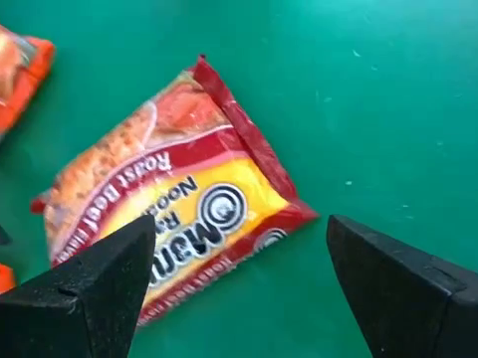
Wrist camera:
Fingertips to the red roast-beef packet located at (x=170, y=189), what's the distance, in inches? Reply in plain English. 2.6 inches.
